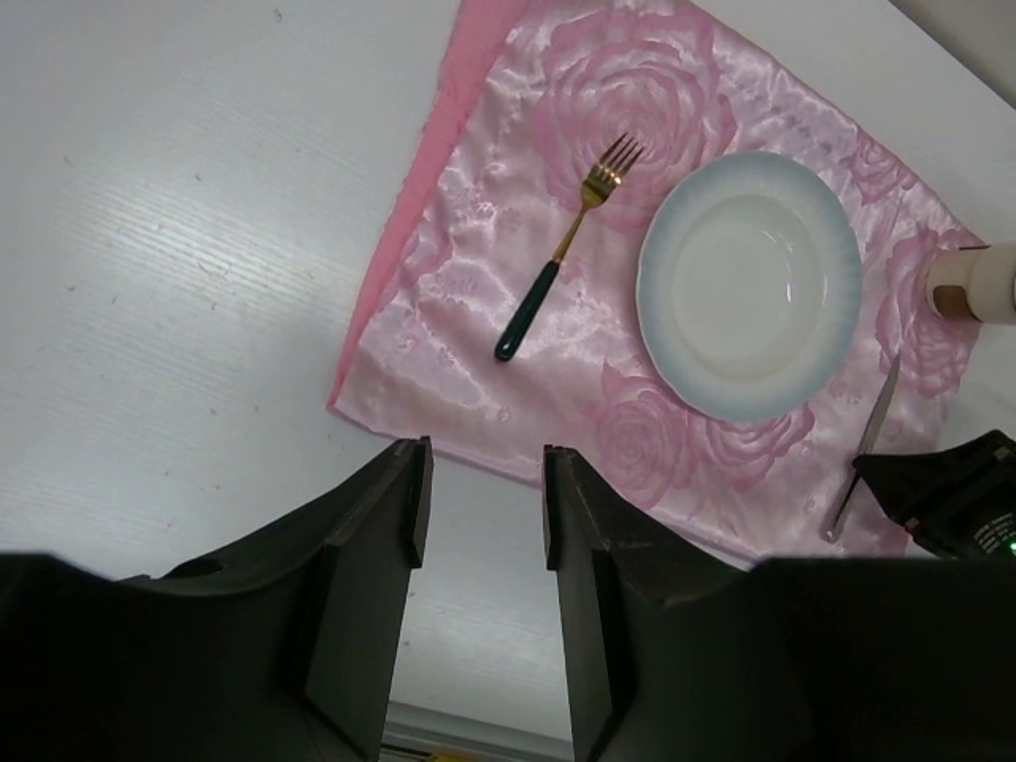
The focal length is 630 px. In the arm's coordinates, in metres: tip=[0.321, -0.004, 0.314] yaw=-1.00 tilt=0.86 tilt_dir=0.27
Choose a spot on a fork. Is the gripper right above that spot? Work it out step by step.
Fork: pixel (623, 154)
Where the gripper would land: (360, 380)
Offset right in the image ~ 0.194 m
Offset up in the image ~ 0.169 m
Image right, in the arm's axes = (cos(yaw), sin(yaw)) = (cos(-1.00), sin(-1.00)) = (0.540, -0.841)
Image up, in the arm's axes = (-sin(yaw), cos(yaw)) = (0.841, 0.540)
Move = offset right * image right + offset up * image up = 0.194 * (0.540, -0.841) + 0.169 * (0.841, 0.540) = (0.247, -0.072) m
New position = tip + move = (0.321, -0.004) + (0.247, -0.072) = (0.568, -0.076) m
Distance to move = sqrt(0.247**2 + (-0.072)**2) = 0.257 m
Lined up (within 0.02 m)? 0.257 >= 0.02, so no
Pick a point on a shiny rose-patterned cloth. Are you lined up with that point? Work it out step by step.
Shiny rose-patterned cloth: pixel (545, 80)
Where the gripper would land: (360, 380)
Offset right in the image ~ 0.130 m
Offset up in the image ~ 0.214 m
Image right, in the arm's axes = (cos(yaw), sin(yaw)) = (cos(-1.00), sin(-1.00)) = (0.540, -0.841)
Image up, in the arm's axes = (-sin(yaw), cos(yaw)) = (0.841, 0.540)
Move = offset right * image right + offset up * image up = 0.130 * (0.540, -0.841) + 0.214 * (0.841, 0.540) = (0.250, 0.006) m
New position = tip + move = (0.321, -0.004) + (0.250, 0.006) = (0.571, 0.002) m
Distance to move = sqrt(0.250**2 + 0.006**2) = 0.250 m
Lined up (within 0.02 m)? 0.250 >= 0.02, so no
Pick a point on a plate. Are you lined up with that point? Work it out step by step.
Plate: pixel (750, 262)
Where the gripper would land: (360, 380)
Offset right in the image ~ 0.316 m
Offset up in the image ~ 0.094 m
Image right, in the arm's axes = (cos(yaw), sin(yaw)) = (cos(-1.00), sin(-1.00)) = (0.540, -0.841)
Image up, in the arm's axes = (-sin(yaw), cos(yaw)) = (0.841, 0.540)
Move = offset right * image right + offset up * image up = 0.316 * (0.540, -0.841) + 0.094 * (0.841, 0.540) = (0.250, -0.215) m
New position = tip + move = (0.321, -0.004) + (0.250, -0.215) = (0.571, -0.219) m
Distance to move = sqrt(0.250**2 + (-0.215)**2) = 0.330 m
Lined up (within 0.02 m)? 0.330 >= 0.02, so no
